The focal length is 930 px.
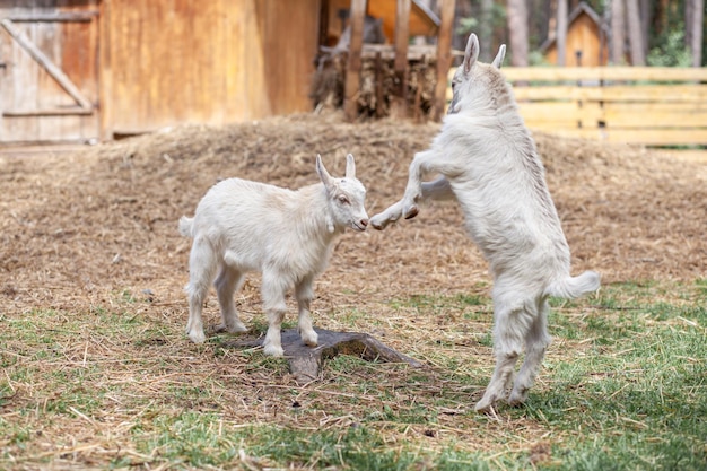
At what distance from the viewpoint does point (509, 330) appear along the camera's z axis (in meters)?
4.97

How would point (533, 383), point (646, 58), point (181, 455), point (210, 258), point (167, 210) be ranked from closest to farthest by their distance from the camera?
point (181, 455)
point (533, 383)
point (210, 258)
point (167, 210)
point (646, 58)

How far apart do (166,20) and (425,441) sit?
11877 millimetres

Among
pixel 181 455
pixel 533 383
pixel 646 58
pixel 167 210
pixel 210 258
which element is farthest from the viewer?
pixel 646 58

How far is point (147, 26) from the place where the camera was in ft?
49.4

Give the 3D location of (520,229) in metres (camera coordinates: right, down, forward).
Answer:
(0.91, -0.03, 5.06)

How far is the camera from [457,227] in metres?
10.9

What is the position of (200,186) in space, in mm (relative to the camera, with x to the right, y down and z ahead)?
(-1897, -602, 11500)

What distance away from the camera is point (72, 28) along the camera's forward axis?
15.2m

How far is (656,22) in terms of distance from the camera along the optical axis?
156 feet

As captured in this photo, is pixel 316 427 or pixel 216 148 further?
pixel 216 148

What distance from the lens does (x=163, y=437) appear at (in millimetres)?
4418

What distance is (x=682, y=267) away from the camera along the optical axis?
959 cm

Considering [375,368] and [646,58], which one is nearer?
[375,368]

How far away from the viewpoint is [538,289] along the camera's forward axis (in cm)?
497

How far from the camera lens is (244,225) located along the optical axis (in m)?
6.16

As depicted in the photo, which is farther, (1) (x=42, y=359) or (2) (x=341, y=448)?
(1) (x=42, y=359)

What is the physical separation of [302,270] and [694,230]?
6.70 meters

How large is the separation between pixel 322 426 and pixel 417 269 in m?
4.84

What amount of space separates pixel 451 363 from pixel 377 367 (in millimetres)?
603

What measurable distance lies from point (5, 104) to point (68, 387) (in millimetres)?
11318

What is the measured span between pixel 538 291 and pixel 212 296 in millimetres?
3994

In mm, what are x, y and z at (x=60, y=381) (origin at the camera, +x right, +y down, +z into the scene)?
(-1676, 833, 5305)
